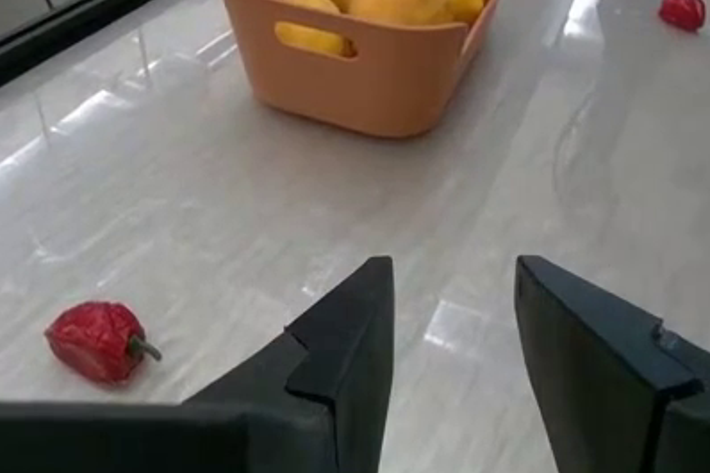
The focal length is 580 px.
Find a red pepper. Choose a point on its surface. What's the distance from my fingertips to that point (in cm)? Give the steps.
Where the fingertips would meet: at (454, 292), depth ≈ 11.0 cm
Red pepper: at (99, 341), depth ≈ 21.5 cm
Ahead = object depth - fingertip depth = 21.5 - 11.0 = 10.5 cm
Right of the fingertips ≈ -12.3 cm
Down from the fingertips ≈ 3.7 cm
Distance = √(ahead² + right² + down²) = √(10.5² + (-12.3)² + 3.7²) = 16.6 cm
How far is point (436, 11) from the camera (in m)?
0.37
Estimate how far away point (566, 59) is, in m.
0.43
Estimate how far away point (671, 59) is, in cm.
44.5
